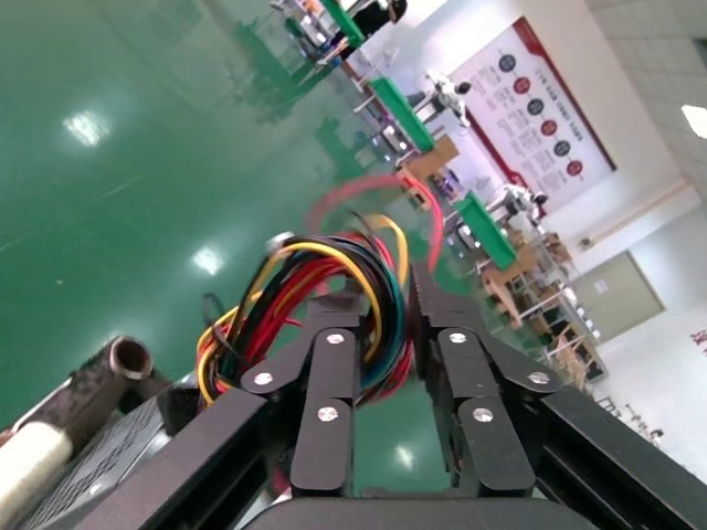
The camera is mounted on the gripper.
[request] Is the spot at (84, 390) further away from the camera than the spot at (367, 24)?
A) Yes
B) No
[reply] B
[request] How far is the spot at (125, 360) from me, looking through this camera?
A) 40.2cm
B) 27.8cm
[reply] B
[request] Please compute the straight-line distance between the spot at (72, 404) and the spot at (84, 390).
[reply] 0.9cm
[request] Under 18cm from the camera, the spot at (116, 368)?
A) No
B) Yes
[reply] A
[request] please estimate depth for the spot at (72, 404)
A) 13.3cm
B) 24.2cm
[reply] B
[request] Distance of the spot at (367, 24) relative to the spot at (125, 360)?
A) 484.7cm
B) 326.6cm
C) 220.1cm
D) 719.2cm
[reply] A
